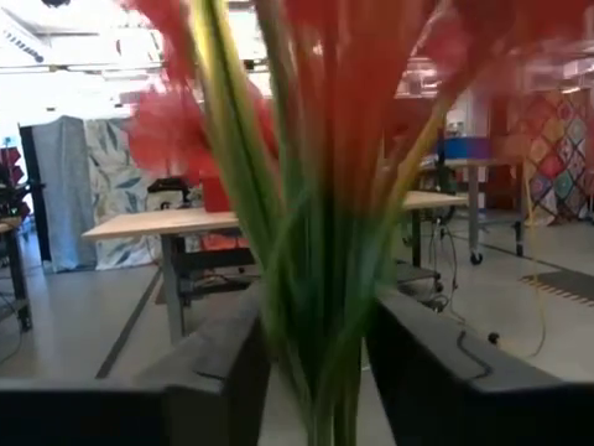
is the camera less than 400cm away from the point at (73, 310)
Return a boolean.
True
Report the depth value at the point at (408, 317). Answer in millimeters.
81
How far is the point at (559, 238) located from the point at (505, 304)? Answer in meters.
2.181
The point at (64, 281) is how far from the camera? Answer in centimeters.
398.6
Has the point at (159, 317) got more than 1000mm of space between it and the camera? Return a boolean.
True
